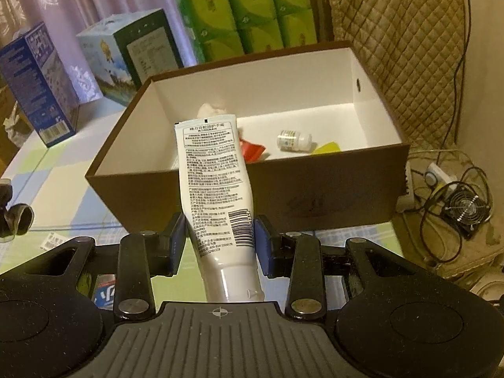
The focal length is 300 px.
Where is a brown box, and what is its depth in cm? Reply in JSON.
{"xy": [315, 90], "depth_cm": 46.4}
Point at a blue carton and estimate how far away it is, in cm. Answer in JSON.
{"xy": [30, 65], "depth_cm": 54.2}
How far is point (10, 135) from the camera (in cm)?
109.9
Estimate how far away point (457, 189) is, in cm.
56.3
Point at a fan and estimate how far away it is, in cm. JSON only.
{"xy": [466, 209], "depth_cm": 51.9}
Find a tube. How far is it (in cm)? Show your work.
Position in the image: (216, 200)
Opposite edges: (184, 214), (252, 206)
Apparent span = sqrt((252 - 184)^2 + (214 - 206)^2) = 68 px
Real span ≈ 3.4 cm
Depth = focal length * real span / apparent span = 300 * 3.4 / 68 = 15.0 cm
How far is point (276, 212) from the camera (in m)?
0.30
